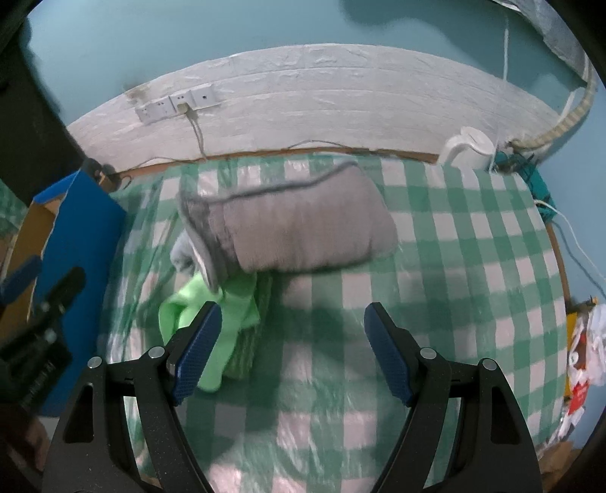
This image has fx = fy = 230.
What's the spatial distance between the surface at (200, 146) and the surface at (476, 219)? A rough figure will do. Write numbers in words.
Eighty-nine centimetres
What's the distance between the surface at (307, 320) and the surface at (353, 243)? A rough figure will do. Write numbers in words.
Eight centimetres
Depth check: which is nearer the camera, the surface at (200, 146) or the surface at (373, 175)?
The surface at (373, 175)
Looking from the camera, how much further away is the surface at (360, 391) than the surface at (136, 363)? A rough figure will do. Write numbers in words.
Eleven centimetres
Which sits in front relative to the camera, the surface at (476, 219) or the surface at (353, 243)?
The surface at (353, 243)
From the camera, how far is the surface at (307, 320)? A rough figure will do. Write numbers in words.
Twenty-two centimetres
